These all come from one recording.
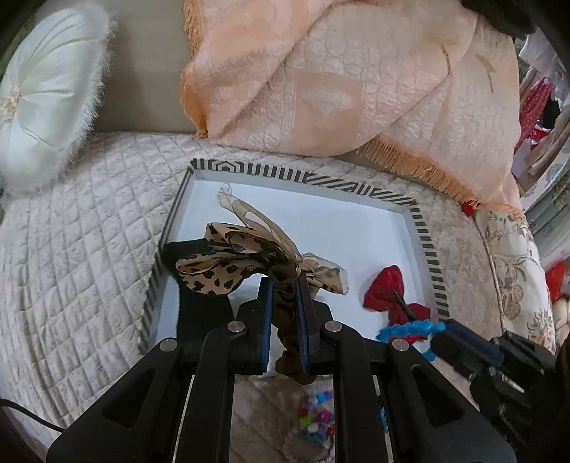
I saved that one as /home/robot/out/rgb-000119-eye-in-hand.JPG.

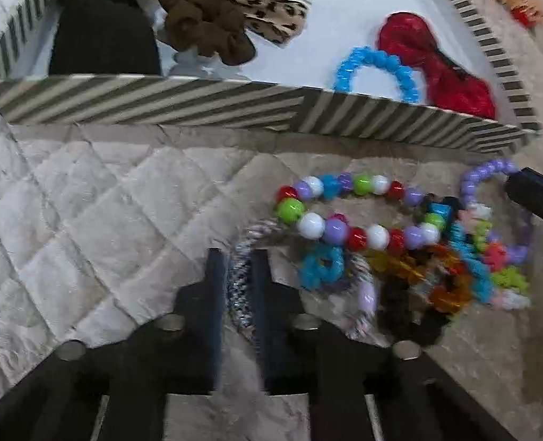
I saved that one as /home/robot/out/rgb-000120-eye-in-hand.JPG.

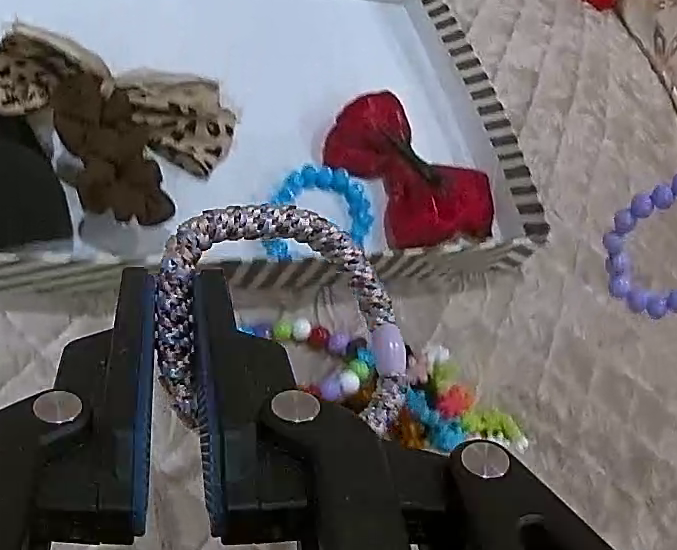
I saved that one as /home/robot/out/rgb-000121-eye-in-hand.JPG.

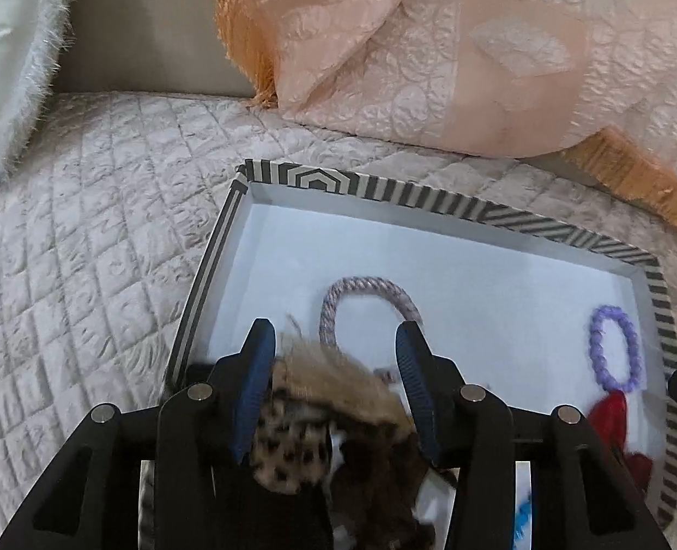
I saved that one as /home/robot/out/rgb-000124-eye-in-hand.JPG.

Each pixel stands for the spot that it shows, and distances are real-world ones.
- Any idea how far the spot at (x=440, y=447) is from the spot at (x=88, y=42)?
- 44.2 centimeters.
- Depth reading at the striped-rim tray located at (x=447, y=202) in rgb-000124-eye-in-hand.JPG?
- 18.6 centimeters.
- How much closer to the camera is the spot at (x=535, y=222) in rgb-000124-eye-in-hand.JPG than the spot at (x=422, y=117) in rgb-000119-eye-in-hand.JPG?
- 7.8 centimeters.
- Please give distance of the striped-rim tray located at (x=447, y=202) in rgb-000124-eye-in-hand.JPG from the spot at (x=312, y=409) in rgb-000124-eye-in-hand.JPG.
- 13.7 centimeters.
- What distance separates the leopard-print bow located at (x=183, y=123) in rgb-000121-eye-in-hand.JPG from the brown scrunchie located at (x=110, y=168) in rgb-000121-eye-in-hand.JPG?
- 6.3 centimeters.
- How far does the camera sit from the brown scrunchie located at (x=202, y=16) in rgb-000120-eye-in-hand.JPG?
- 12.7 centimeters.
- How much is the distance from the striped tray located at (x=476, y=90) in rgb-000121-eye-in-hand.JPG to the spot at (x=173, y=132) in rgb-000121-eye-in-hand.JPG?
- 19.4 centimeters.
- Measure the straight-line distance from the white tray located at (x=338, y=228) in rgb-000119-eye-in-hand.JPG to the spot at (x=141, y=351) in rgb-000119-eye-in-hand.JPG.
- 25.7 centimeters.
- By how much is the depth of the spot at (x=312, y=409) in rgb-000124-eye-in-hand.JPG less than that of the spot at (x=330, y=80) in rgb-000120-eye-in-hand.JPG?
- 5.7 centimeters.
